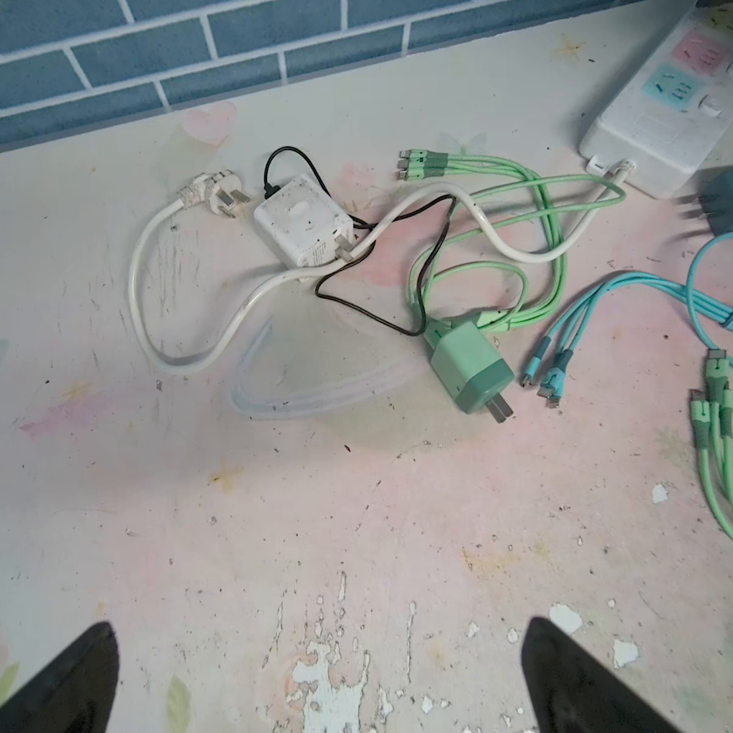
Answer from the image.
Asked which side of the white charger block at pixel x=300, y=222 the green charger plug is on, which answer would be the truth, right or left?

right

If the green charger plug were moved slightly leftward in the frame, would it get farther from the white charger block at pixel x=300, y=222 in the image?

no

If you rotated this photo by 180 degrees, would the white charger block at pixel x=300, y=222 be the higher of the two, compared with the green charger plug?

no

